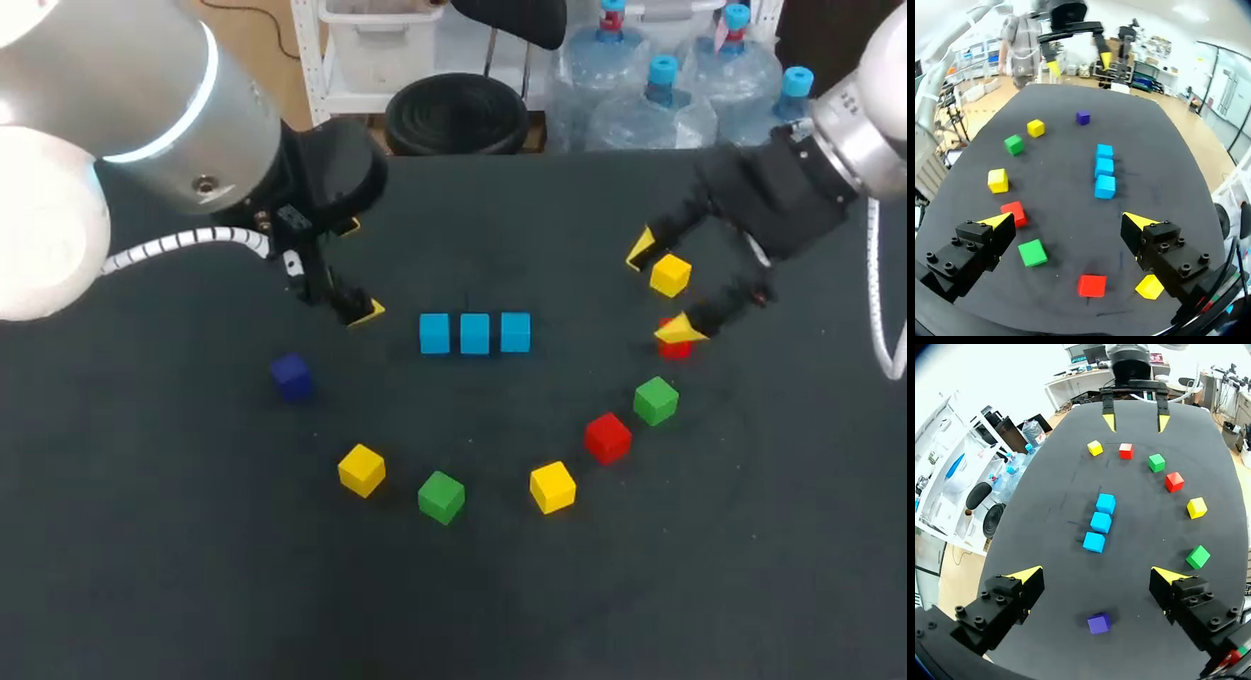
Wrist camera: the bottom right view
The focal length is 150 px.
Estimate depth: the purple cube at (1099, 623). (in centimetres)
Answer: About 19.3 cm from the camera.
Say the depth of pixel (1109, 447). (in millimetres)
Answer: Estimated at 404 mm.
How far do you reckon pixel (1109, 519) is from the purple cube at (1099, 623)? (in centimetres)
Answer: I'd say 19.8 cm.
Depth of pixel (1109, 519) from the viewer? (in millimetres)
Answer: I'd estimate 287 mm.
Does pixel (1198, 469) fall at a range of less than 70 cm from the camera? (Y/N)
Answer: Y.
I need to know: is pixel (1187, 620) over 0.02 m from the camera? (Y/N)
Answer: Y.
